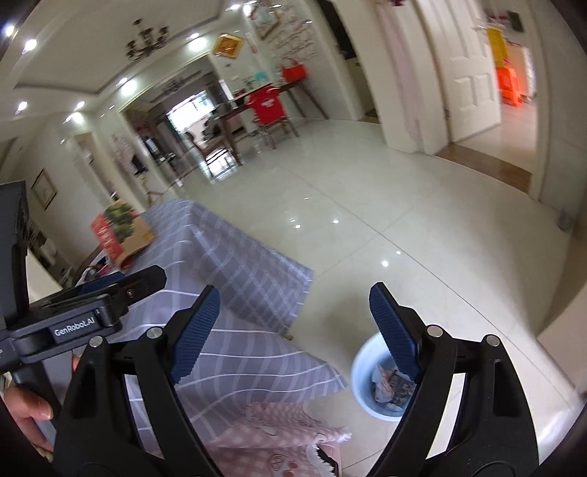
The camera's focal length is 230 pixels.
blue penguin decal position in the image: not in the image
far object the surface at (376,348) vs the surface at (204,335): the surface at (376,348)
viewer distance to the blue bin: 44 centimetres
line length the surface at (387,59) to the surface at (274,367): 155 centimetres
